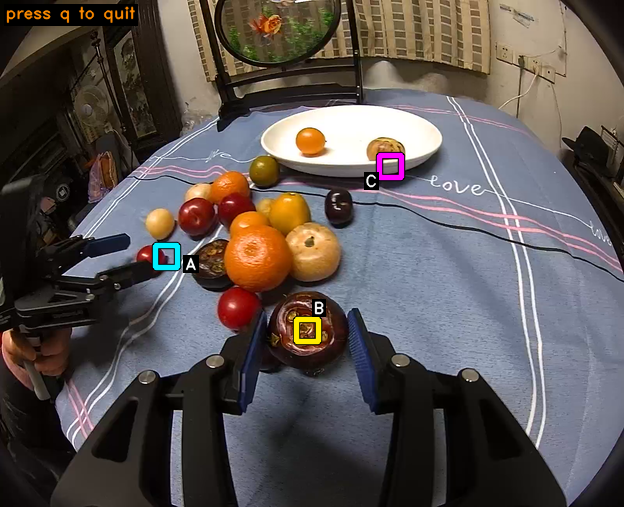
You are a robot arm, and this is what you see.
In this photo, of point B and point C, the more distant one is point C.
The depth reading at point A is twenty-three centimetres.
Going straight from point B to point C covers nineteen centimetres.
